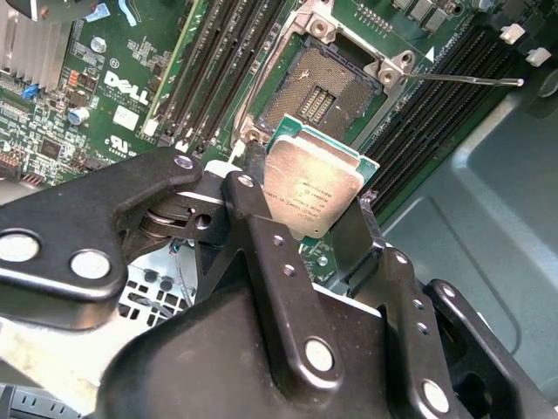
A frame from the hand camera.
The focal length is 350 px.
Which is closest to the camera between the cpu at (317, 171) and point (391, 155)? cpu at (317, 171)
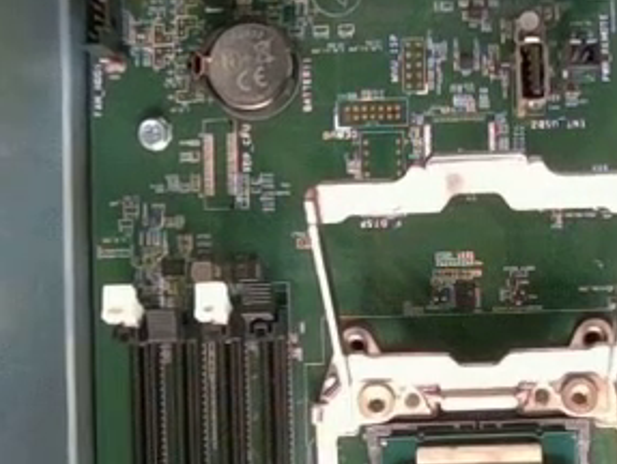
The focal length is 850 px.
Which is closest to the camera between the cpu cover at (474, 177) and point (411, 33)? cpu cover at (474, 177)
